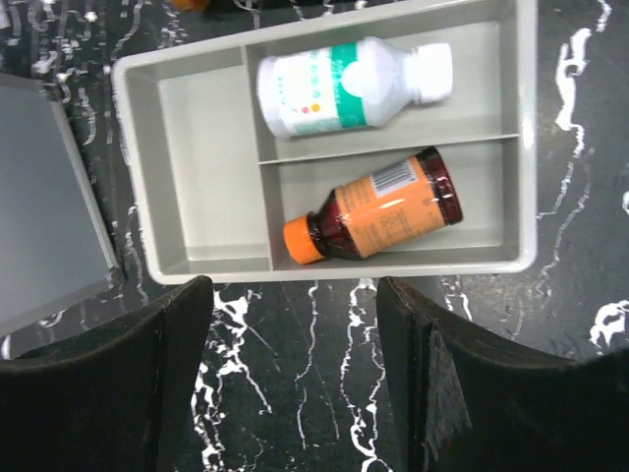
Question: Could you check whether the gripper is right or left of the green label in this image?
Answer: left

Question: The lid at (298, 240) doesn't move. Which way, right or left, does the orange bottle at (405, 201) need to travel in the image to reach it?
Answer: left

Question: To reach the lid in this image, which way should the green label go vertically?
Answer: down

